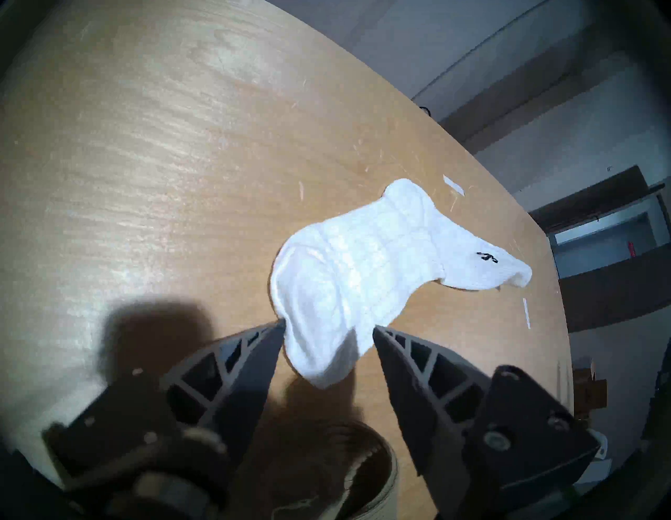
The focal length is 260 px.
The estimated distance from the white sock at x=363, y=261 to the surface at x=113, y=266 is 12.6 cm.
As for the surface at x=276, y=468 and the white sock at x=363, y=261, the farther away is the white sock at x=363, y=261.
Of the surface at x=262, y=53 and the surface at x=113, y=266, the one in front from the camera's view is the surface at x=113, y=266.
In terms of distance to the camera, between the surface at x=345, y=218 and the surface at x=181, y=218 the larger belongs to the surface at x=345, y=218.
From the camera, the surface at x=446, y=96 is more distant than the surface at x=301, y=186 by 150.3 cm.
